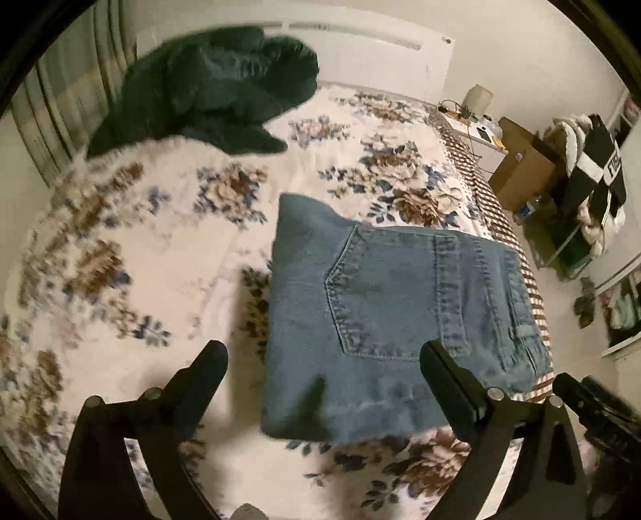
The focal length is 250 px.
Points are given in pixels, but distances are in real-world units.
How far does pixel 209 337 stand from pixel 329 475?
11.61 inches

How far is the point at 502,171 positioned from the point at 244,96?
64.15 inches

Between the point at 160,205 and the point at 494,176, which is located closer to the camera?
the point at 160,205

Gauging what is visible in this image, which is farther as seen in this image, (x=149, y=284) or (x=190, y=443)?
(x=149, y=284)

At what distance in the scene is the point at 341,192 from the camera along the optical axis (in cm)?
58.6

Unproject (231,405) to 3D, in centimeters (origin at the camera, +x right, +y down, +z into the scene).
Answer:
(-14.1, 20.0, 32.5)

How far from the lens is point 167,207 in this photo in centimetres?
47.3

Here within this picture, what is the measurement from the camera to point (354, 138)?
2.373 feet

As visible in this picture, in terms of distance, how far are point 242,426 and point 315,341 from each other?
217 millimetres

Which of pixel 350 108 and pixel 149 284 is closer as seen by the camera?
pixel 149 284

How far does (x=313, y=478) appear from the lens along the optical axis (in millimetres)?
287

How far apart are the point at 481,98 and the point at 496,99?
0.173 meters

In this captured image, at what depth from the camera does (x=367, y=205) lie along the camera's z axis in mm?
580

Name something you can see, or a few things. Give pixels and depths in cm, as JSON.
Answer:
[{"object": "dark green garment", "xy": [216, 88], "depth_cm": 53.9}, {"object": "cardboard box", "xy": [521, 168], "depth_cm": 110.5}, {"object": "small table", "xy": [488, 157], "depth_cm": 112.4}, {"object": "floral bedspread", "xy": [132, 256], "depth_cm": 41.1}]

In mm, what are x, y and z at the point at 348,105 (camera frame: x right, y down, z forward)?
(111, -726, 867)

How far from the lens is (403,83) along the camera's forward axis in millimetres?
1010

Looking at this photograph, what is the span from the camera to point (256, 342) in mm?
374

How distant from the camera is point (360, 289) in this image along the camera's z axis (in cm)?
26.6
